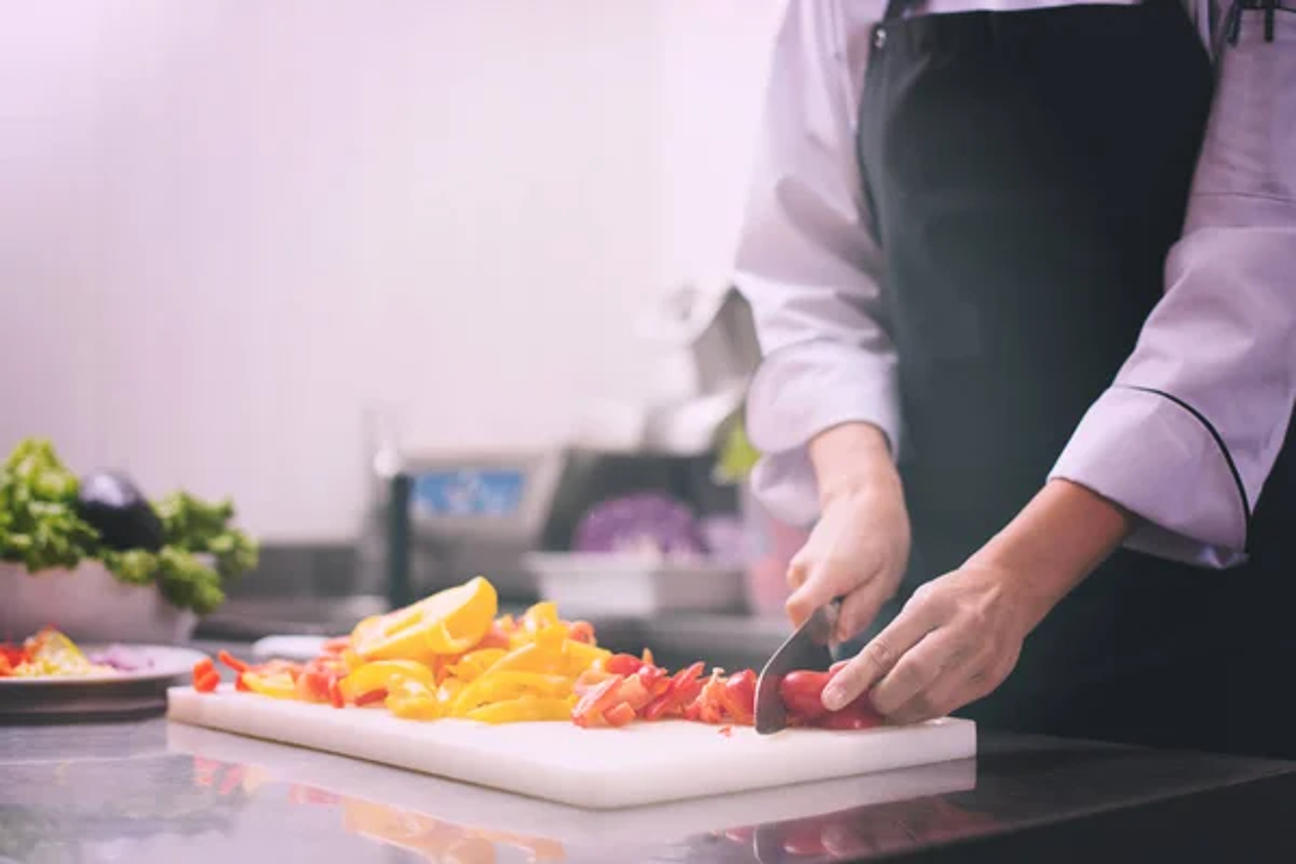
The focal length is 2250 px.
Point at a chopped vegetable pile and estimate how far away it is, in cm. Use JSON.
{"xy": [513, 675], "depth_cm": 127.3}
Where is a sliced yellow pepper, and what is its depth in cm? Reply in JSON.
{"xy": [430, 625], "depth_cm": 131.1}
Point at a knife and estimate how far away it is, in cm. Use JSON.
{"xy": [793, 659], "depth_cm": 128.1}
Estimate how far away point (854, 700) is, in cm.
124.6
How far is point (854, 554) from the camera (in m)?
1.425
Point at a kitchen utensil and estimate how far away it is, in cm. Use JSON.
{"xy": [556, 815], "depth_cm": 107.6}
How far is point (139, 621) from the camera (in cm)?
167.2
